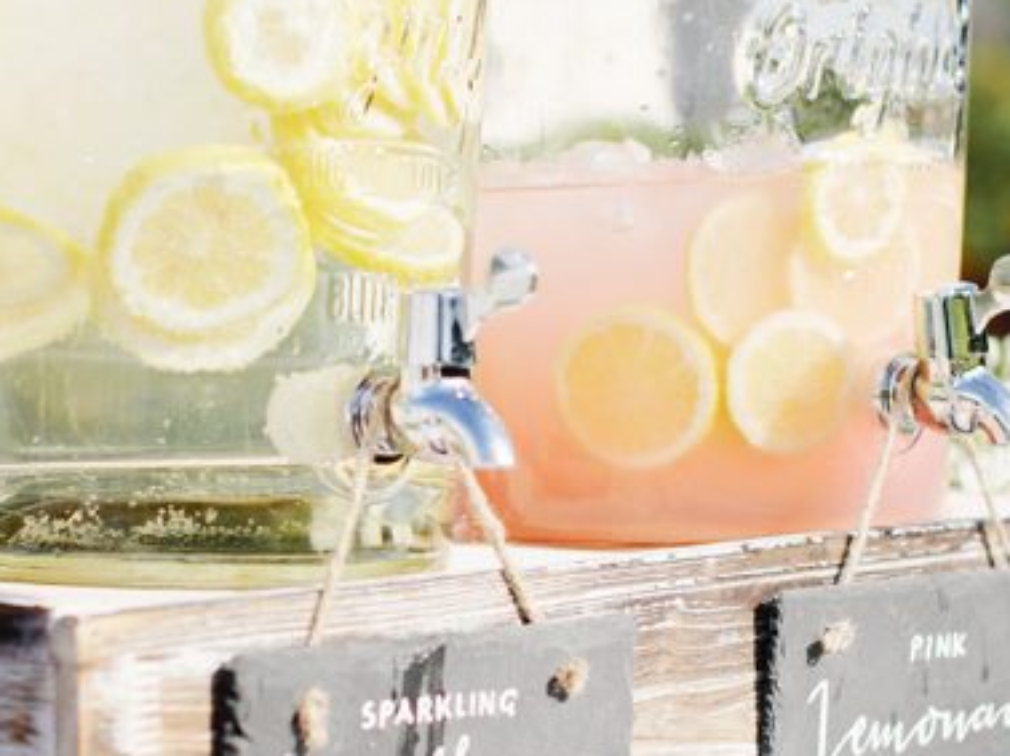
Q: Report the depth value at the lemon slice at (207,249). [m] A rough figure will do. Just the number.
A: 1.3
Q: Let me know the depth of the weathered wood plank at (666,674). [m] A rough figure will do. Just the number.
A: 1.5
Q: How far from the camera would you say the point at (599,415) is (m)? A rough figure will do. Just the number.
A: 1.5
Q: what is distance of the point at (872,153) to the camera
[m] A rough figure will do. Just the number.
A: 1.5
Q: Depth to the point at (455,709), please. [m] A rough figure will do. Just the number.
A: 1.4
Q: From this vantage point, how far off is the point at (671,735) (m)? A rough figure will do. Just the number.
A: 1.5
